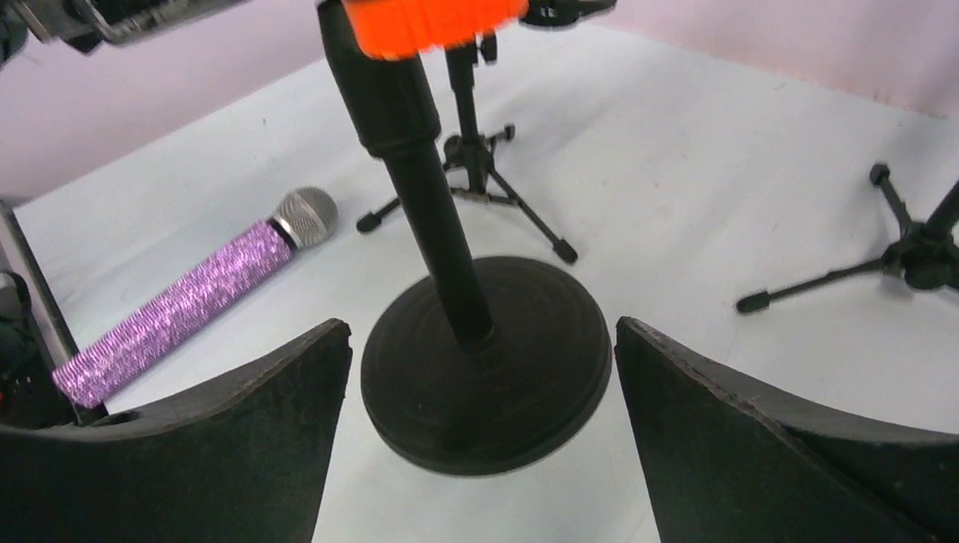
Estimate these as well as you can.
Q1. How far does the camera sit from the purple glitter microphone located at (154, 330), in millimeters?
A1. Approximately 364 millimeters.

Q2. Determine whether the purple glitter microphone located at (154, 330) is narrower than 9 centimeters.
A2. yes

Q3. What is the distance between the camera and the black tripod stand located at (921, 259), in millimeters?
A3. Looks like 321 millimeters.

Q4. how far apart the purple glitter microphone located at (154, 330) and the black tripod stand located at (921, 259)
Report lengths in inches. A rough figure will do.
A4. 21 inches

